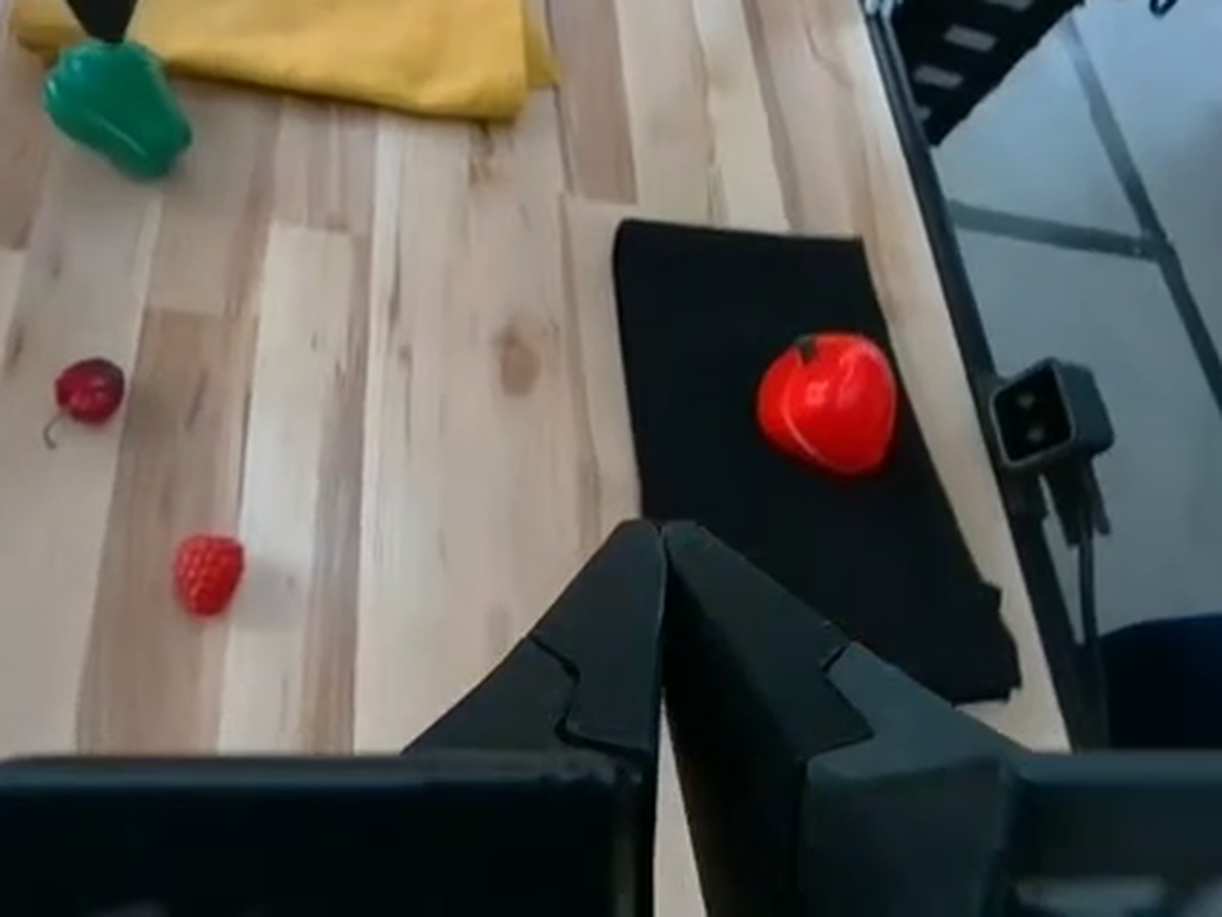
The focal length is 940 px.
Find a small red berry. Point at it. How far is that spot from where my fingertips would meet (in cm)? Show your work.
Where the fingertips would meet: pixel (675, 571), depth ≈ 11.0 cm
Small red berry: pixel (211, 556), depth ≈ 31.5 cm
Forward = object depth - fingertip depth = 31.5 - 11.0 = 20.5 cm
Right of the fingertips ≈ -13.8 cm
Down from the fingertips ≈ 3.1 cm
Total distance = √(forward² + right² + down²) = √(20.5² + (-13.8)² + 3.1²) = 24.9 cm
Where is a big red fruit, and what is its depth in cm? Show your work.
Location: (829, 383)
Edges: (757, 403), (895, 403)
Span in pixels = 895 - 757 = 138 px
True span ≈ 5.9 cm
Distance = focal length × true span / span in pixels = 940 × 5.9 / 138 = 40.2 cm
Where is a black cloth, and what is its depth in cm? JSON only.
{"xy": [728, 294], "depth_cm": 45.3}
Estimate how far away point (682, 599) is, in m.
0.086
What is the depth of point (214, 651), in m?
0.320
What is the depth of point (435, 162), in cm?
44.9
